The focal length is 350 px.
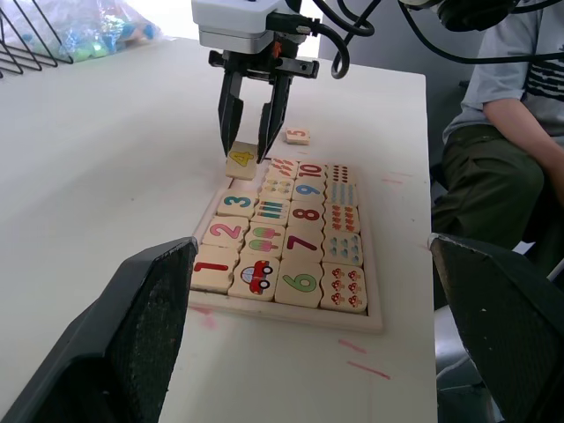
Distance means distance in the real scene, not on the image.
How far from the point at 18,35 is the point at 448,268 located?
0.756 metres

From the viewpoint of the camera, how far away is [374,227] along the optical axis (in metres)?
0.281

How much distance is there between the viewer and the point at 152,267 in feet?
0.236

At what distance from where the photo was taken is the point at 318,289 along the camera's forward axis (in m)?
0.216

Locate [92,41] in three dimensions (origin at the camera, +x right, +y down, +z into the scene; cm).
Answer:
(-33.2, -29.5, 60.6)

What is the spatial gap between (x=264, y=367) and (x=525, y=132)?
0.954 meters

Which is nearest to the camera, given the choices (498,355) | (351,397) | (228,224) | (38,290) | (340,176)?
(498,355)

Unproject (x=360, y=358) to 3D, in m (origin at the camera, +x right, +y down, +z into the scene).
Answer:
(0.043, 0.080, 0.186)

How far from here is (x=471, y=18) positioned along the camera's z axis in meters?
0.250

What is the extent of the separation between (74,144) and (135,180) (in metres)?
0.097

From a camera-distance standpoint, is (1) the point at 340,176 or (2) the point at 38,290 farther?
(1) the point at 340,176

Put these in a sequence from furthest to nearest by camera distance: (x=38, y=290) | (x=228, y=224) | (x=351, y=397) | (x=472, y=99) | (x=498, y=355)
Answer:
1. (x=472, y=99)
2. (x=228, y=224)
3. (x=38, y=290)
4. (x=351, y=397)
5. (x=498, y=355)

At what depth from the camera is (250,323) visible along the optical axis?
196mm

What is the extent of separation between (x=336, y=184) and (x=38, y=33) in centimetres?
59.2

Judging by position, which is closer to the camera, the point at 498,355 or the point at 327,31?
the point at 498,355

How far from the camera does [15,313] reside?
18.6 centimetres

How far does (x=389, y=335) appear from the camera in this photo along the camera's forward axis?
0.199 metres

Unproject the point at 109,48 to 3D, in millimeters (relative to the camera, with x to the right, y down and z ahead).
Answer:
(-315, -297, 635)

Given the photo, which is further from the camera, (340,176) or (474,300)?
(340,176)

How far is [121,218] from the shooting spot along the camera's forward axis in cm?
25.9

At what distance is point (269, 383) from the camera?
170 mm

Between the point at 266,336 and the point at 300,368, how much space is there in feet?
0.084

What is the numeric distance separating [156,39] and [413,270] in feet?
2.441
